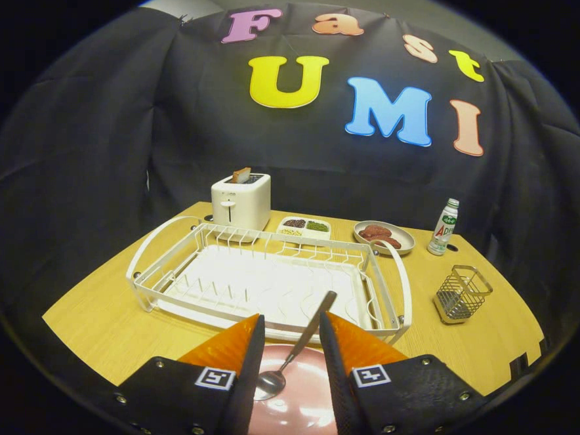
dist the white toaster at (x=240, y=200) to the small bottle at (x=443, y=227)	58.6 cm
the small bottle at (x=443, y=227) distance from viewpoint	52.9 cm
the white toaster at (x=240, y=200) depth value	49.6 cm
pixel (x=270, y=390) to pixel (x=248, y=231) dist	36.9 cm
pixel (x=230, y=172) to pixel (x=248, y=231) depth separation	34.5 cm
